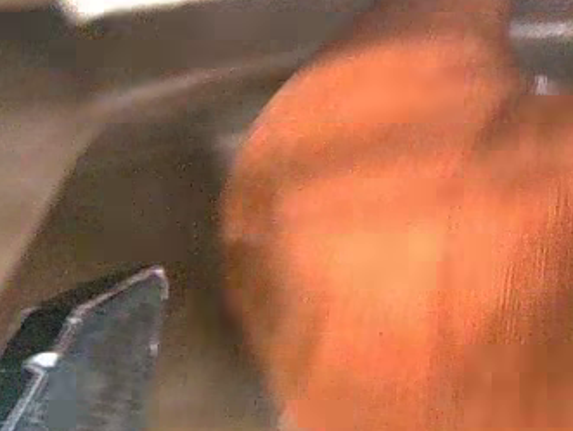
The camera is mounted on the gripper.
- Length of the straight line joining the spot at pixel (317, 379) and the brown toy near (442, 312)?
- 2.1 cm
- Tell me the distance between the camera and the brown toy near (442, 312).
- 10.1 cm
- From the spot at pixel (404, 336), how far is the spot at pixel (497, 220)?
- 2.3 cm
- Find the depth of the spot at pixel (51, 338).
- 7.5 cm
- Give the depth of the spot at pixel (515, 192) relative to the camera.
- 10.3 cm
- Can you estimate how far the spot at pixel (469, 142) is from the spot at pixel (51, 338)?
- 6.6 cm
- The spot at pixel (317, 379): less than 5 cm from camera? Answer yes or no.
- no
